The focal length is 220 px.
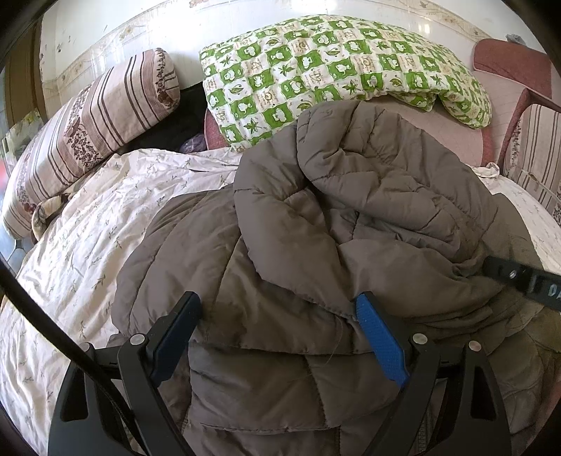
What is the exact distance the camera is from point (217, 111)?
0.336 metres

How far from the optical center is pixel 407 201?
129 millimetres

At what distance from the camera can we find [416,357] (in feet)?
0.191

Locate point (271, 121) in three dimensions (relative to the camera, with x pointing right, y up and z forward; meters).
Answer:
(-0.014, 0.194, 0.335)

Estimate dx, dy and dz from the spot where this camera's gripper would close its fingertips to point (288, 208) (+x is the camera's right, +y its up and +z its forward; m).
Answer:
(0.006, 0.053, 0.014)

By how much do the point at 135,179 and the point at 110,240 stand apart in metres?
0.184

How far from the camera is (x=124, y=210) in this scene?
31.4 centimetres

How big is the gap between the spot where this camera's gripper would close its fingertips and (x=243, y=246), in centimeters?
4.0

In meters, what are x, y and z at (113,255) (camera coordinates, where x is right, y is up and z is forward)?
(-0.232, -0.029, 0.235)

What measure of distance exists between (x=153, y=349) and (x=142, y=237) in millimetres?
266

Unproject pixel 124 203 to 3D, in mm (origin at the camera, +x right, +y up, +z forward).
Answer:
(-295, 59, 329)

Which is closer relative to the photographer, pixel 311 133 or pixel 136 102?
pixel 311 133

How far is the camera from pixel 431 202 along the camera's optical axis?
127 millimetres

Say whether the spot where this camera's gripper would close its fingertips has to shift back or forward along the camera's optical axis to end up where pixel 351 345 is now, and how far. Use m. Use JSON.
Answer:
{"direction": "back", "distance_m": 0.026}

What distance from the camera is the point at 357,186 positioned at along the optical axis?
141mm

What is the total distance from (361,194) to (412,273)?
62 millimetres

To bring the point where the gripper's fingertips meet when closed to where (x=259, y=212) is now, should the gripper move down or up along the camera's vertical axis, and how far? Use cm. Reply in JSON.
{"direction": "up", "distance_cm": 5.0}

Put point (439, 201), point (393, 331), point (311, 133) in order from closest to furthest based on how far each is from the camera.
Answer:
point (393, 331)
point (439, 201)
point (311, 133)

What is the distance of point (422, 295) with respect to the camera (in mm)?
100

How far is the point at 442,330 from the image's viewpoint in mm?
96

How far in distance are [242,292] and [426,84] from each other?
16.92 inches

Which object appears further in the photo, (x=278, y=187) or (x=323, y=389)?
(x=278, y=187)

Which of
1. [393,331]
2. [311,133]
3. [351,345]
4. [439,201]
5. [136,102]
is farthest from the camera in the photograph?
[136,102]

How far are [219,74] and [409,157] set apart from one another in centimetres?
36.2

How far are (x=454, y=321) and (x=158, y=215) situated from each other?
11.19 inches

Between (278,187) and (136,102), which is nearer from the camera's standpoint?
(278,187)

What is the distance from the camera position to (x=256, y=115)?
0.329m
